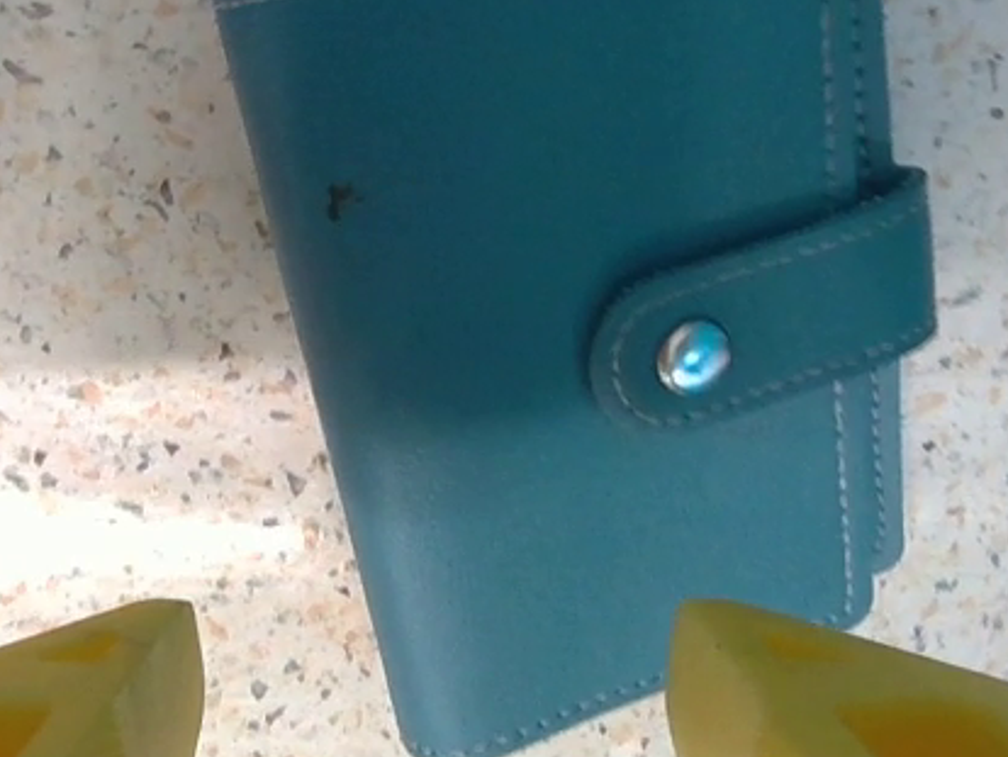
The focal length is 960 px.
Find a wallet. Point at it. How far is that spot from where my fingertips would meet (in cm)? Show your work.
Where the fingertips would meet: at (434, 646), depth ≈ 9.3 cm
Wallet: at (575, 283), depth ≈ 11.2 cm
Forward = object depth − fingertip depth = 11.2 − 9.3 = 1.9 cm
Right of the fingertips ≈ 1.7 cm
Down from the fingertips ≈ -3.6 cm
Straight-line distance = √(forward² + right² + down²) = √(1.9² + 1.7² + (-3.6)²) = 4.4 cm
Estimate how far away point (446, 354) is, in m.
0.111
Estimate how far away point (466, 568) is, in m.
0.120
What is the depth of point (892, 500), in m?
0.136
